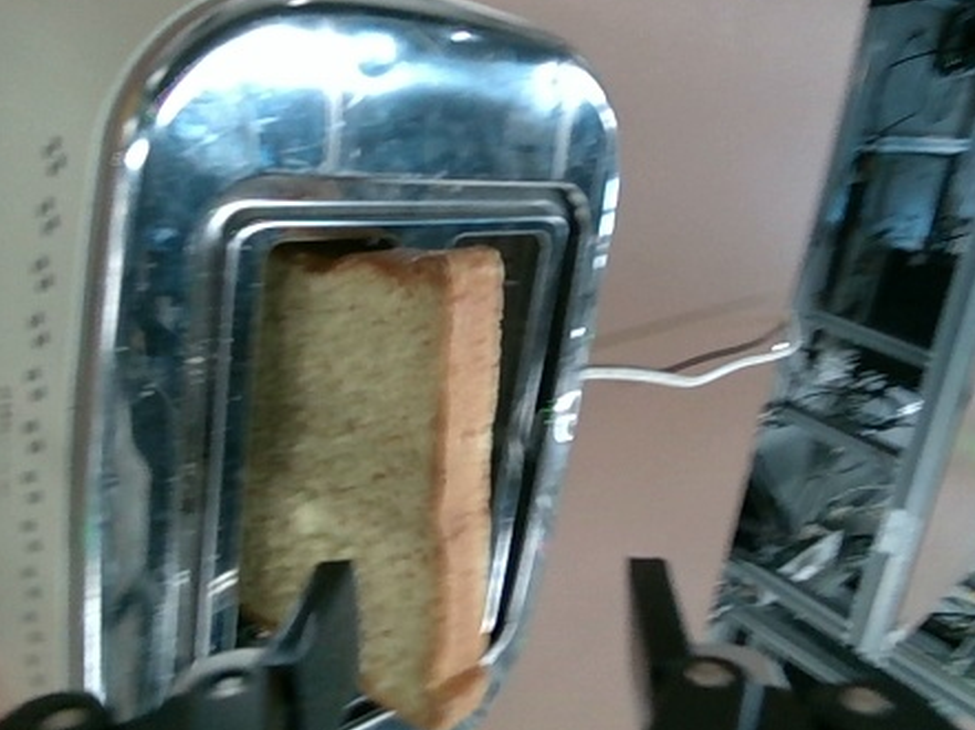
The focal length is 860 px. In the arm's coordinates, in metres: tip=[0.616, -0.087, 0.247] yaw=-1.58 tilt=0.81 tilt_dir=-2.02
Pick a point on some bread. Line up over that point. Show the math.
Bread: at (379, 472)
Going straight down, the gripper lands at: (348, 482)
Error right in the picture ≈ 0.005 m
Error up in the picture ≈ 0.004 m
Picture right, in the arm's axes = (cos(yaw), sin(yaw)) = (cos(-1.58), sin(-1.58)) = (-0.009, -1.000)
Picture up, in the arm's axes = (-sin(yaw), cos(yaw)) = (1.000, -0.009)
Move = error right × picture right + error up × picture up = 0.005 × (-0.009, -1.000) + 0.004 × (1.000, -0.009) = (0.004, -0.005) m
New position = tip + move = (0.616, -0.087) + (0.004, -0.005) = (0.620, -0.092) m
Distance to move = √(0.004² + (-0.005)²) = 0.006 m
Lined up already (within 0.02 m)? 0.006 < 0.02, so yes
